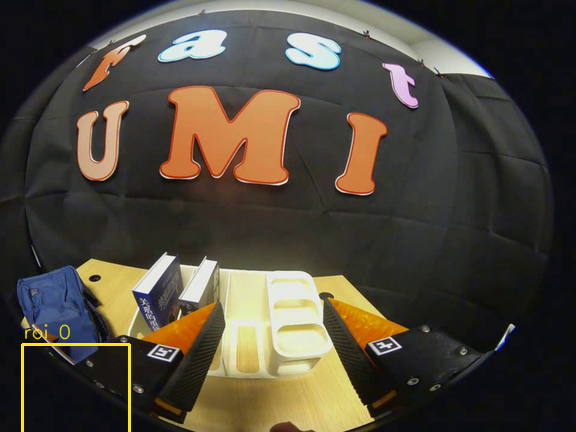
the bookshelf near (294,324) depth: 27.8 centimeters
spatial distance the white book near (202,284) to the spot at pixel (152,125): 47.4 centimeters
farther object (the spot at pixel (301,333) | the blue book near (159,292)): The spot at pixel (301,333)
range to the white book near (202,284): 24.5 centimeters
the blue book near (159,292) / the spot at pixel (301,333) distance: 24.5 centimeters
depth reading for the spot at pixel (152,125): 36.4 centimeters
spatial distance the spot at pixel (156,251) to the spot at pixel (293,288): 48.9 centimeters
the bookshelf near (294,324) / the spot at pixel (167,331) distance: 25.3 centimeters
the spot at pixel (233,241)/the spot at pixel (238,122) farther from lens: The spot at pixel (233,241)
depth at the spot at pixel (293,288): 37.2 centimeters
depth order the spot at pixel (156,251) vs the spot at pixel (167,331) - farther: The spot at pixel (156,251)
